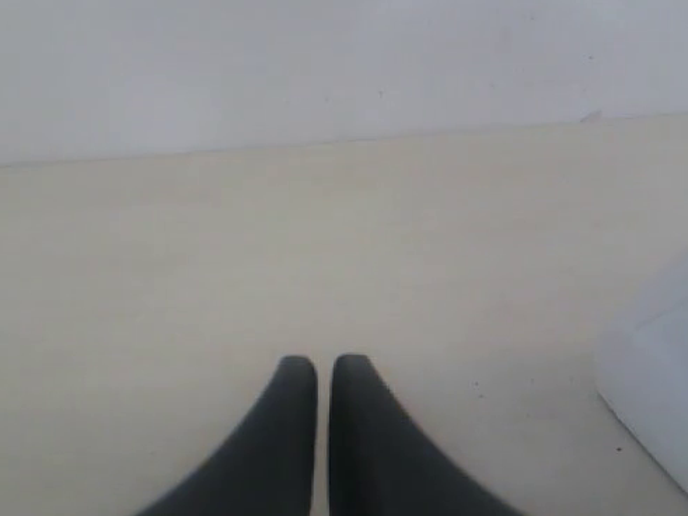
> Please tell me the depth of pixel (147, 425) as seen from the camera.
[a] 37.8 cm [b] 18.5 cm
[a]
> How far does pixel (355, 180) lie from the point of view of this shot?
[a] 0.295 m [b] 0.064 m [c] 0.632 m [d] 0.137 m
[c]
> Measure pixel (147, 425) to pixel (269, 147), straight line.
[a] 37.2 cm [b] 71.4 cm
[a]
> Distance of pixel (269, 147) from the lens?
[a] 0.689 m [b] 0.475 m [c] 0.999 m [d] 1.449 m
[a]
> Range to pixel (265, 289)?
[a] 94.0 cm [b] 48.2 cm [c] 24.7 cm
[b]
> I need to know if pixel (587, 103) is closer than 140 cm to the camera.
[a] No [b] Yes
[b]
